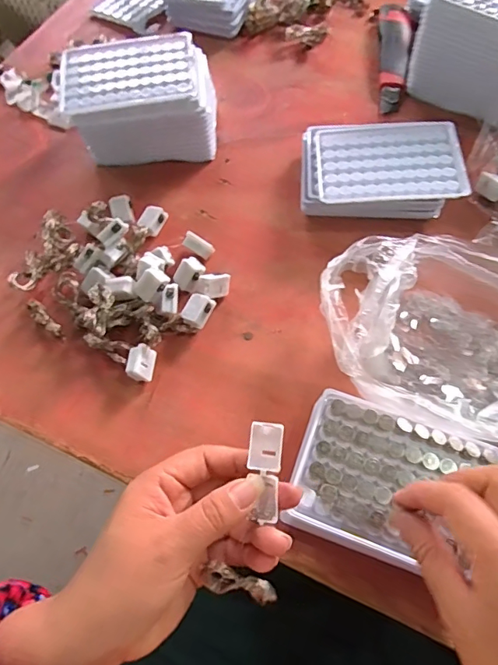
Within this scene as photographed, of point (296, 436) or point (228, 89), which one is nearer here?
point (296, 436)

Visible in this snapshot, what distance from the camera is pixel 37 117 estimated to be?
1.761 ft

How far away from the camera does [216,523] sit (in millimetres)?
251

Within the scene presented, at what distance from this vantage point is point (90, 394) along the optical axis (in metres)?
0.38

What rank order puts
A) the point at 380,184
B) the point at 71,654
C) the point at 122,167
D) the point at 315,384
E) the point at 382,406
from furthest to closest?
the point at 122,167 → the point at 380,184 → the point at 315,384 → the point at 382,406 → the point at 71,654

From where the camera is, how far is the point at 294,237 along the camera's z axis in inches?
17.82

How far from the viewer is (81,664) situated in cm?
23.8

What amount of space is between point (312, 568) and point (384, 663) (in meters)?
0.15

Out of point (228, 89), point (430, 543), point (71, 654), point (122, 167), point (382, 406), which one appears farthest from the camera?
point (228, 89)

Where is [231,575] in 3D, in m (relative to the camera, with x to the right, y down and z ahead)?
(-0.010, 0.141, 0.273)

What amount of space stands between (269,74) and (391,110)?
152 mm

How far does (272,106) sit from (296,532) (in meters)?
0.45

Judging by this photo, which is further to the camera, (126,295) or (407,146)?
(407,146)

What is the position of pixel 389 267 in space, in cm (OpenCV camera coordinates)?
(10.7, -5.0, 35.9)

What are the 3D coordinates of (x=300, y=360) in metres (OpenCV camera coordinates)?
(0.043, 0.023, 0.392)

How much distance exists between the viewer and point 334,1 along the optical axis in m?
0.61

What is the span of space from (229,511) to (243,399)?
0.13m

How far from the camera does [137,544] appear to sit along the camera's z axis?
244 millimetres

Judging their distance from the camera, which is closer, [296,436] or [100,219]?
[296,436]

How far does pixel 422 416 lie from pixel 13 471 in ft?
2.62

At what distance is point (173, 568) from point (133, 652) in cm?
5.3

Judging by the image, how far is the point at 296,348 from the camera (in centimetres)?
39.8

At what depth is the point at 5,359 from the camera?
40.1 cm
